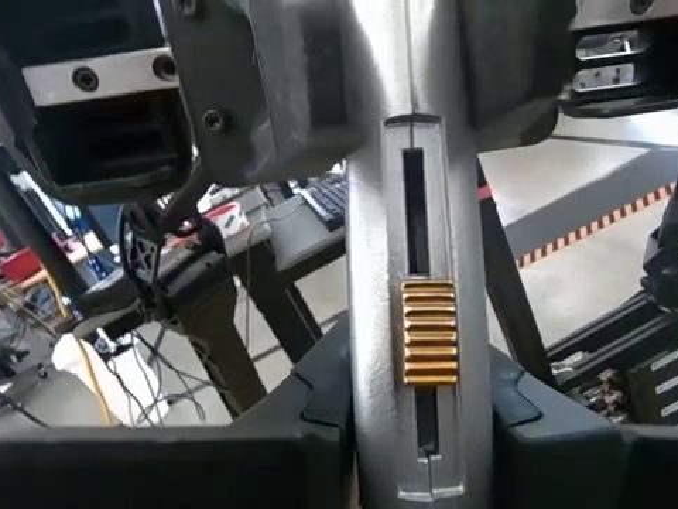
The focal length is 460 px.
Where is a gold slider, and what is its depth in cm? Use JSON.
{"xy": [428, 294], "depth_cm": 6.3}
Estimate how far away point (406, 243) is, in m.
0.064
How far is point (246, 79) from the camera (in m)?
0.108
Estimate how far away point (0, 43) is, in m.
0.111
